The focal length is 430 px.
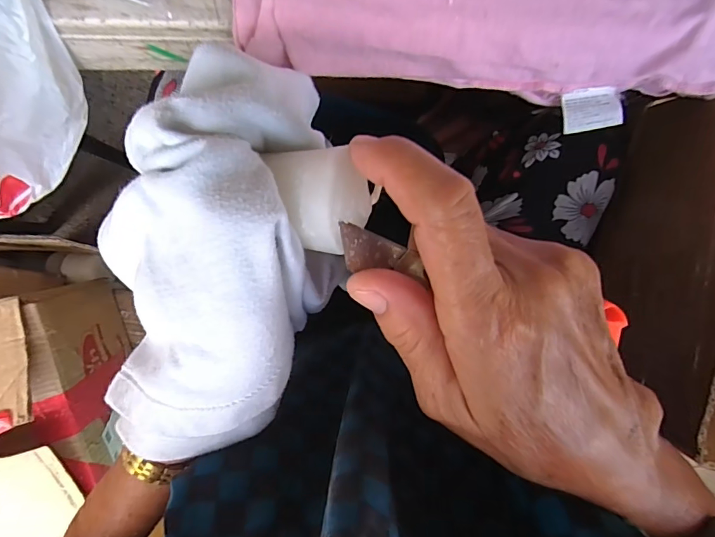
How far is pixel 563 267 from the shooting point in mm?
147

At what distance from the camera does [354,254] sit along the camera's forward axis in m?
0.147

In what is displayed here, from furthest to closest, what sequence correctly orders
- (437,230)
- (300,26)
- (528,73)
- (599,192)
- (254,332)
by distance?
(599,192) > (528,73) > (300,26) > (254,332) > (437,230)

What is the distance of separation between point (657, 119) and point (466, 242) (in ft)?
1.132

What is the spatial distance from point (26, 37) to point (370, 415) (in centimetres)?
22.7

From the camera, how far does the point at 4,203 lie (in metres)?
0.270

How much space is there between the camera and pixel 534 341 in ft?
0.431

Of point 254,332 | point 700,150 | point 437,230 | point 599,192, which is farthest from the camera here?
point 599,192

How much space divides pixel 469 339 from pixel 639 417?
0.258 feet

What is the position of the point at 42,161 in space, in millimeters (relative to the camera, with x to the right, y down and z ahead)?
(-201, -68, 270)

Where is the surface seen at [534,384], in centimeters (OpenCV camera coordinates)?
(5.4, 3.6, 13.3)

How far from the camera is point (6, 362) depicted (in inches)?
16.84

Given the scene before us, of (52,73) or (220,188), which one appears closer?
(220,188)

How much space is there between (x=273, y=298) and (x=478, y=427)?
81 millimetres

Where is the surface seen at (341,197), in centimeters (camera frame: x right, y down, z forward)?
(-0.5, -2.3, 14.1)

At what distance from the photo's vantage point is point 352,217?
0.479ft

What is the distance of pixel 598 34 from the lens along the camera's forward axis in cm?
24.0

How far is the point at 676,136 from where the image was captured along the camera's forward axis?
0.338 metres

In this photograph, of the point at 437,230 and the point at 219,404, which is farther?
the point at 219,404

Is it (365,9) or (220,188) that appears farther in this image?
(365,9)

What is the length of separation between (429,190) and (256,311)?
0.225 feet

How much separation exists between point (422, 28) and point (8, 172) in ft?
0.850

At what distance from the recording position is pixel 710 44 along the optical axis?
247mm
